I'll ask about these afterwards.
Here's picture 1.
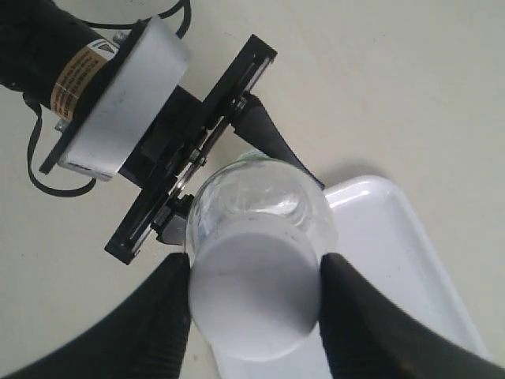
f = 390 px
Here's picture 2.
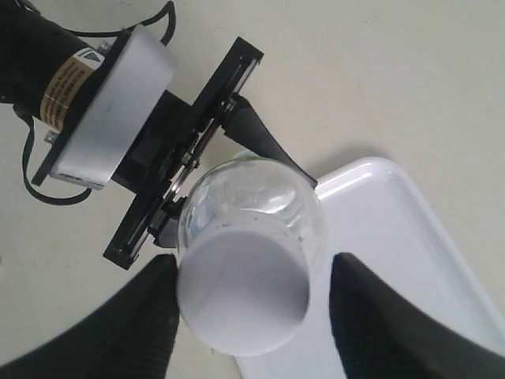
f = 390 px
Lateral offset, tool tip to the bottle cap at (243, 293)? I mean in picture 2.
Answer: left: 0.4 cm
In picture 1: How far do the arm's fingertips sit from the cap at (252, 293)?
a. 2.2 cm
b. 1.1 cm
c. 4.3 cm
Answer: a. 2.2 cm
